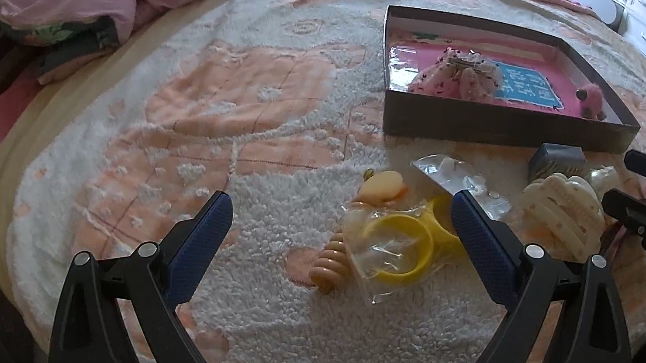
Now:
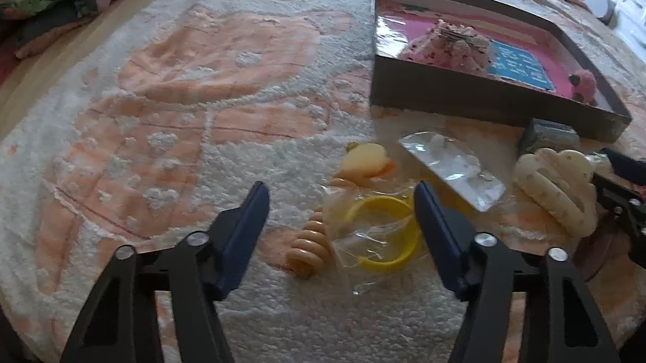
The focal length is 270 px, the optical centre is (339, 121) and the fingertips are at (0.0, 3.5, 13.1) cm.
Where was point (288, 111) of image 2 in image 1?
[308, 143]
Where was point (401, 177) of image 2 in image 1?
[414, 198]
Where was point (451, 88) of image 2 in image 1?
[459, 116]
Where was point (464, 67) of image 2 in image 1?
[472, 94]
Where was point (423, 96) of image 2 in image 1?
[433, 125]
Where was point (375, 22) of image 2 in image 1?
[387, 53]
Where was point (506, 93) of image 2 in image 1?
[514, 118]
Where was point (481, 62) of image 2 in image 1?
[488, 88]
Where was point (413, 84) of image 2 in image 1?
[424, 114]
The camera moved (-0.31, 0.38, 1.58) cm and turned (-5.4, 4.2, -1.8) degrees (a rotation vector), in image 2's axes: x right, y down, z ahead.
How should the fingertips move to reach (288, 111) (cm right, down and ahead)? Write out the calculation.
Same point in image 1: (308, 143)
Lens distortion: small
Corrected for the turn = (308, 143) rotated by (5.4, -4.2, 1.8) degrees = (288, 116)
Parallax in y = 116 - 111 = 5 px, too small to triangulate
Depth by eye ≈ 18.3 cm
Right of the camera = (x - centre x) × depth / focal length = (288 - 339) × 18.3 / 270 = -3.5 cm
Down from the camera = (y - centre y) × depth / focal length = (111 - 121) × 18.3 / 270 = -0.7 cm
From the fingertips = (right, down, depth) - fingertips = (-3.5, -0.7, 18.3) - (0.0, 3.5, 13.1) = (-3.5, -4.2, 5.2) cm
Would the fingertips close on that exact spot? no
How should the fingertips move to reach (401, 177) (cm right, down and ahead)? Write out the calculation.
Same point in image 1: (414, 198)
Lens distortion: too large to triangulate
Depth by eye ≈ 13.9 cm
Right of the camera ≈ 3.3 cm
Down from the camera ≈ 3.0 cm
From the fingertips = (right, down, depth) - fingertips = (3.3, 3.0, 13.9) - (0.0, 3.5, 13.1) = (3.3, -0.5, 0.8) cm
Would the fingertips close on that exact spot? maybe
